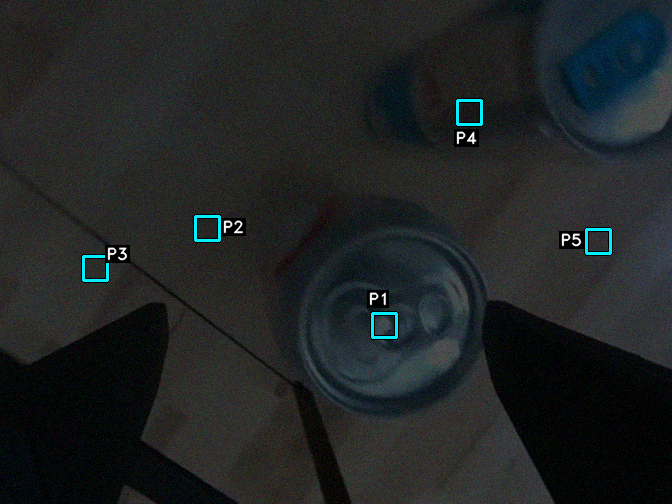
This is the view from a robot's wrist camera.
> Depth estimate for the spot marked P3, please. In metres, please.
0.261 m
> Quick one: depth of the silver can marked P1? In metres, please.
0.127 m
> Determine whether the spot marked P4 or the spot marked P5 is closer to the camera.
The spot marked P4
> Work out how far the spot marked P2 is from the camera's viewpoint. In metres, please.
0.235 m
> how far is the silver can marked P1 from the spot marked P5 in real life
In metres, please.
0.274 m
